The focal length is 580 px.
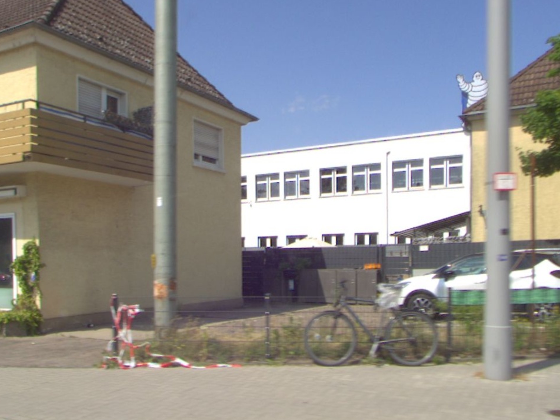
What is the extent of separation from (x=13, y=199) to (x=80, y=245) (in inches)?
70.3

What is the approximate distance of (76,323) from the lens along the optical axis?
13.1m

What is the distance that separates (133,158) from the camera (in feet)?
45.3

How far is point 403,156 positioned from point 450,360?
125 ft

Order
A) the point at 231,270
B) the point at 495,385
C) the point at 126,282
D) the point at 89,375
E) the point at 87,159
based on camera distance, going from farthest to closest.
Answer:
the point at 231,270
the point at 126,282
the point at 87,159
the point at 89,375
the point at 495,385

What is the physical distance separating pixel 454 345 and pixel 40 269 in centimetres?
883

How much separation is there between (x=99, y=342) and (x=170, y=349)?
11.1ft

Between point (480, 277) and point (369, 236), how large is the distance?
32.4 m

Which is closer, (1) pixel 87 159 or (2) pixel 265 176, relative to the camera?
(1) pixel 87 159

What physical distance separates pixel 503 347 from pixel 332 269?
14.2 metres

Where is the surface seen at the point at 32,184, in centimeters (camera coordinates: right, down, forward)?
(-547, -55, 1256)

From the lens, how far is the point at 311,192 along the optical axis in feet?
158

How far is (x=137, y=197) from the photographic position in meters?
15.4

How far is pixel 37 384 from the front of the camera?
6815 millimetres

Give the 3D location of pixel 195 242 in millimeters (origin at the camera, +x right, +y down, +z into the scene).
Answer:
(-2637, 967, 17776)

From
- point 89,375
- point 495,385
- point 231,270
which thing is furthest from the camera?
point 231,270

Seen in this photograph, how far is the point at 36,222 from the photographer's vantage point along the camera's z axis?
491 inches

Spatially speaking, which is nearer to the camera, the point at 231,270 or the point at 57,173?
the point at 57,173

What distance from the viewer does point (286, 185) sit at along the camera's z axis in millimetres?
49573

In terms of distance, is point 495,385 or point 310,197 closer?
point 495,385

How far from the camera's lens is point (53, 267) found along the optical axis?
12.7 m

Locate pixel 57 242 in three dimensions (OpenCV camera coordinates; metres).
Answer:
(-5.07, 0.69, 12.83)

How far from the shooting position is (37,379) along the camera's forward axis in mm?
7142
